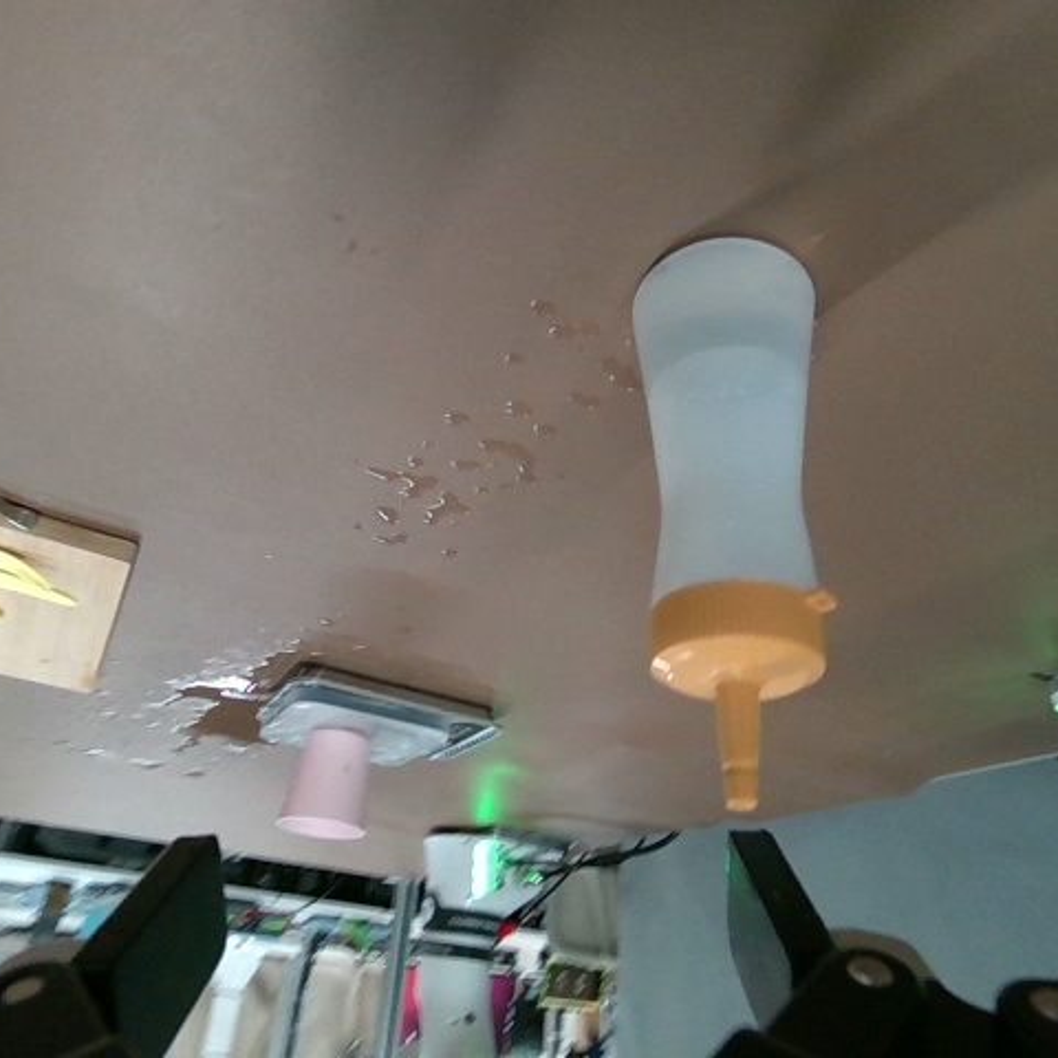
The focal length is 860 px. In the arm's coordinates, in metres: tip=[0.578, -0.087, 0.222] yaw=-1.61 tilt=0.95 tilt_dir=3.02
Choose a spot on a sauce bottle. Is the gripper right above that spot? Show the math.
Sauce bottle: pixel (728, 472)
Where the gripper would land: (570, 105)
Offset right in the image: about 0.063 m
Offset up in the image: about -0.066 m
Image right, in the arm's axes = (cos(yaw), sin(yaw)) = (cos(-1.61), sin(-1.61)) = (-0.039, -0.999)
Image up, in the arm's axes = (-sin(yaw), cos(yaw)) = (0.999, -0.039)
Move = offset right * image right + offset up * image up = 0.063 * (-0.039, -0.999) + (-0.066) * (0.999, -0.039) = (-0.068, -0.060) m
Goal = tip + move = (0.578, -0.087) + (-0.068, -0.060) = (0.510, -0.147) m
Distance to move = sqrt((-0.068)^2 + (-0.060)^2) = 0.091 m
Lined up (within 0.02 m)? 0.091 >= 0.02, so no
